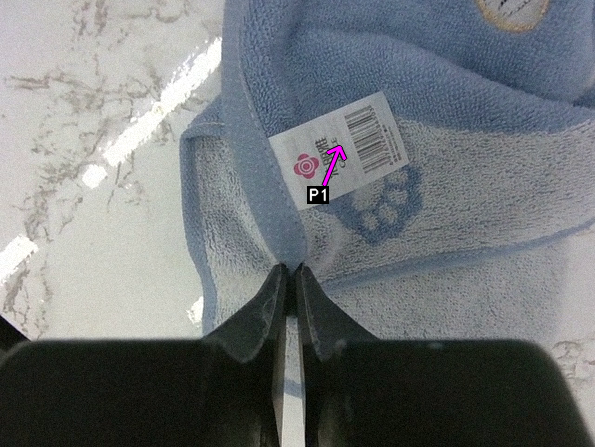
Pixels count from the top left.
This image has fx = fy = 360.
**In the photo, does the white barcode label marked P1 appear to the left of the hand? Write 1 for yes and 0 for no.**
0

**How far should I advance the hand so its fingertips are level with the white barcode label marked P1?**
Roughly 3.5 centimetres

